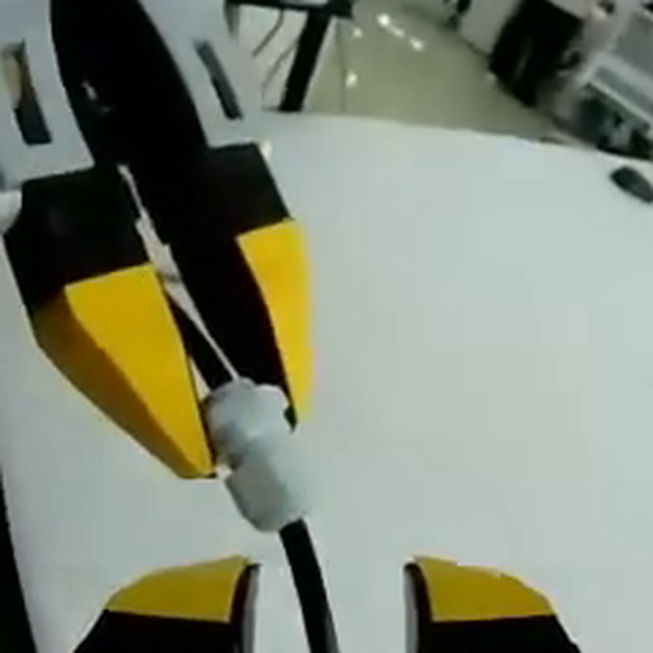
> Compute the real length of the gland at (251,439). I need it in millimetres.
34
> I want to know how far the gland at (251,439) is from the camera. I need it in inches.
4.5
